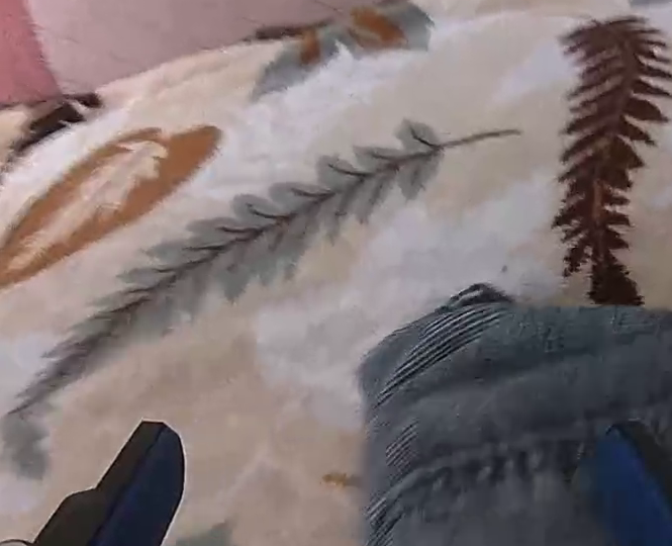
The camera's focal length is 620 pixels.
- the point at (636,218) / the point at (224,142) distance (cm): 22.1
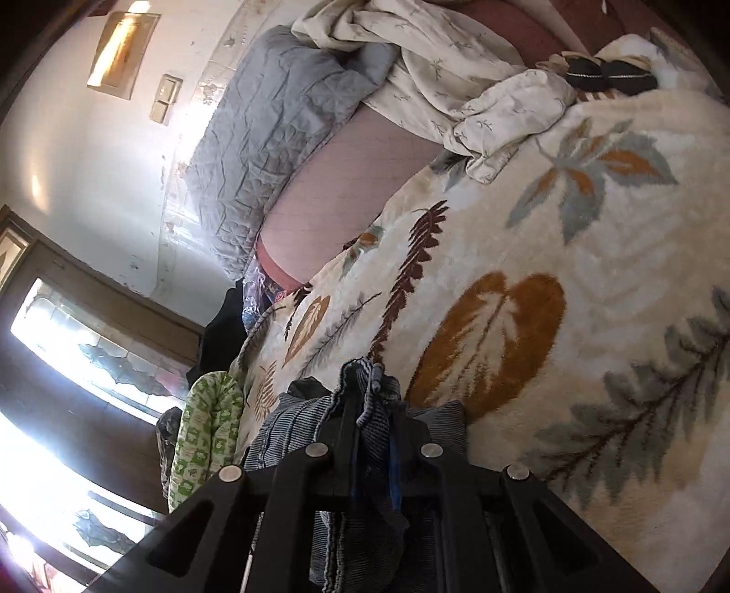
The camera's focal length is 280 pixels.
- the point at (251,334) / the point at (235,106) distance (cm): 56.7
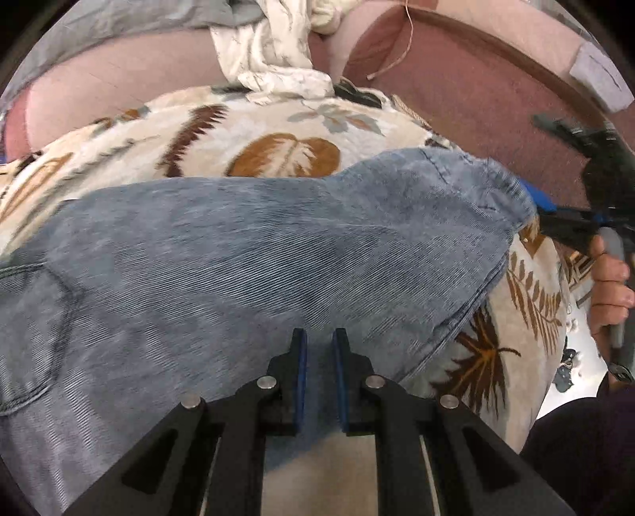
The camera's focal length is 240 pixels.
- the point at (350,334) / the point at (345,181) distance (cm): 13.2
